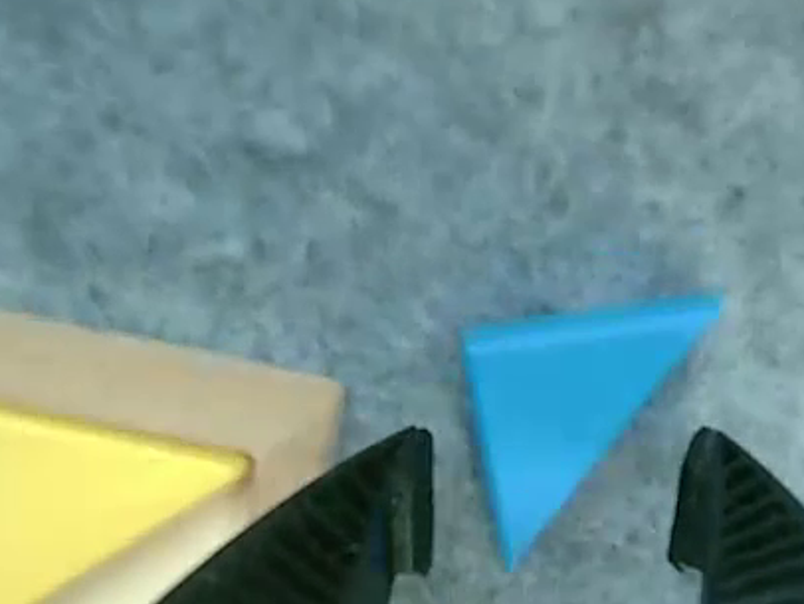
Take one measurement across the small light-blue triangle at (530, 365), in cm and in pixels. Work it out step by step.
True size ≈ 2.4 cm
Opposite edges: (481, 325), (616, 436)
Size in the image = sqrt((616 - 481)^2 + (436 - 325)^2) = 175 px
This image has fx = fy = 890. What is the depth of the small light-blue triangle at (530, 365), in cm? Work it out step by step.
Depth = focal length * true size / size in the image = 890 * 2.4 / 175 = 12.2 cm
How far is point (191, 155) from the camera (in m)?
0.12
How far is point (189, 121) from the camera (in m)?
0.12
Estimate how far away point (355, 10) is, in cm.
11.8
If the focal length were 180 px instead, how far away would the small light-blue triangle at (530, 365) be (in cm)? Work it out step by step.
Depth = focal length * true size / size in the image = 180 * 2.4 / 175 = 2.5 cm
